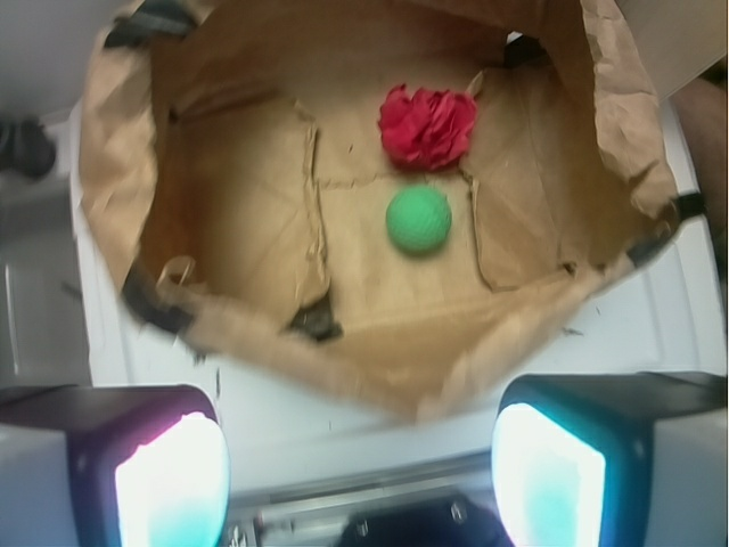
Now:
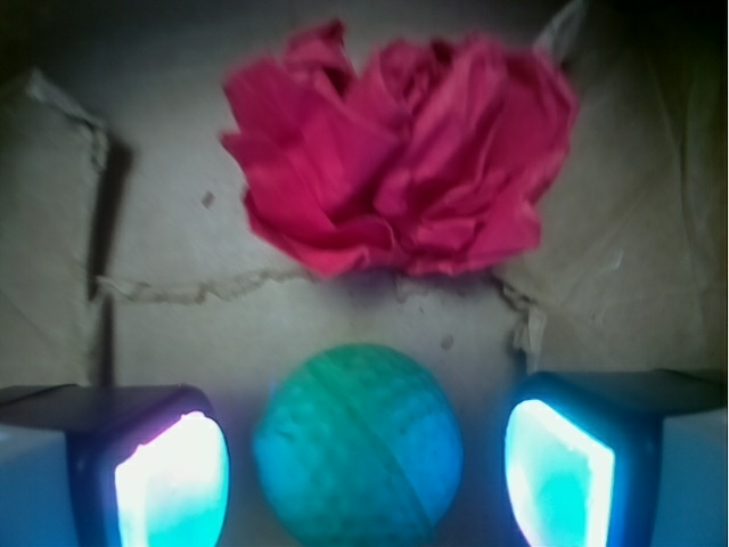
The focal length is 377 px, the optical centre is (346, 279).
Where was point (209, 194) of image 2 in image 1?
[351, 147]
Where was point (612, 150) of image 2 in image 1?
[501, 123]
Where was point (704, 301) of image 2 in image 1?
[542, 176]
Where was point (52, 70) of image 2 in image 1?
[278, 97]
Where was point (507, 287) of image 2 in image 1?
[464, 173]
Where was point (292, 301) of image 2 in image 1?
[386, 184]
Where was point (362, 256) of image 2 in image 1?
[419, 154]
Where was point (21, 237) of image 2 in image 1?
[275, 165]
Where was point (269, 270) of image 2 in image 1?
[377, 173]
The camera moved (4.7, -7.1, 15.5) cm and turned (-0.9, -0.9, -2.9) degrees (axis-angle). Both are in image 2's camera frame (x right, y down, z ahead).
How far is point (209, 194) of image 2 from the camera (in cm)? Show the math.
Same point in image 1: (351, 147)
Lens distortion: small
Corrected for the turn = (351, 147) rotated by (0.9, 0.9, 2.9) degrees = (364, 141)
Parallax in x = 364 − 209 = 155 px
Pixels from centre = 364 − 346 = 18 px
Depth = (focal length × move right − pixels from centre × move ahead) / parallax = (377 × 4.7 − 18 × 15.5) / 155 = (1771.9 − 279) / 155 = 1492.9 / 155 = 9.6 cm
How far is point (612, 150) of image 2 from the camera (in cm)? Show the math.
Same point in image 1: (501, 123)
Lens distortion: too large to triangulate
Estimated depth ≈ 8.8 cm
